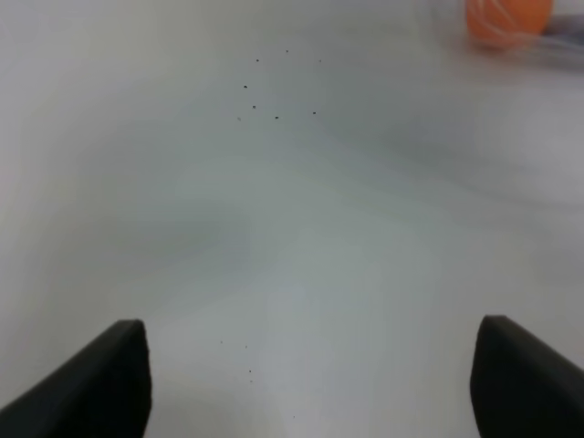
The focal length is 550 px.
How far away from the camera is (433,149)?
1.514ft

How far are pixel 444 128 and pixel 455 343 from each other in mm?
198

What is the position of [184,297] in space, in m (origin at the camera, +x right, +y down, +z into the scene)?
(-0.073, 0.056, 0.380)

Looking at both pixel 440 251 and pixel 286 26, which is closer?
pixel 440 251

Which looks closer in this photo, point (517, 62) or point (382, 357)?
point (382, 357)

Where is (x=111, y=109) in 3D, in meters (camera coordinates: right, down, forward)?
(-0.156, -0.092, 0.487)

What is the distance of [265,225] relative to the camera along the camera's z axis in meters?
0.417

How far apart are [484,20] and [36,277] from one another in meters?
0.433

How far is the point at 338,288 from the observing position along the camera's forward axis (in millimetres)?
382

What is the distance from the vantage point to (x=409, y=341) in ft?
1.171

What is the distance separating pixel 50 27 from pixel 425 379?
47.2 cm

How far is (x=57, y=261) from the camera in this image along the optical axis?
0.401m

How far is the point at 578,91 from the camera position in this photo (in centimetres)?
49.9

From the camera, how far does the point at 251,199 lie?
1.420ft

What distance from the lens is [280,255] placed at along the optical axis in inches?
15.79

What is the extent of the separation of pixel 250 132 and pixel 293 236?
0.370ft
